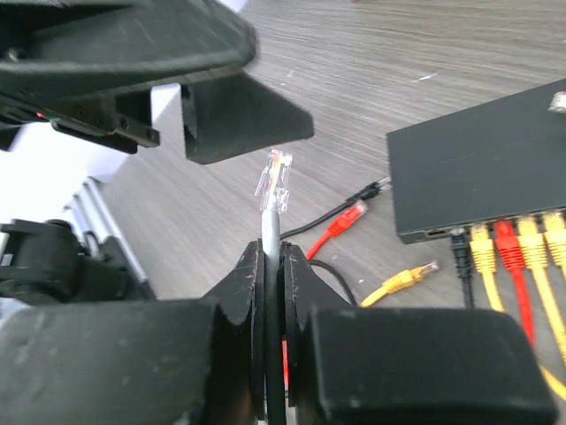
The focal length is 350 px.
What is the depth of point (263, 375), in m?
0.083
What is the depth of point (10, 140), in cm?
19.6
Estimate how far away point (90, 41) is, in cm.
10.7
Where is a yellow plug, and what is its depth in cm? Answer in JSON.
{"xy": [409, 276], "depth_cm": 26.1}
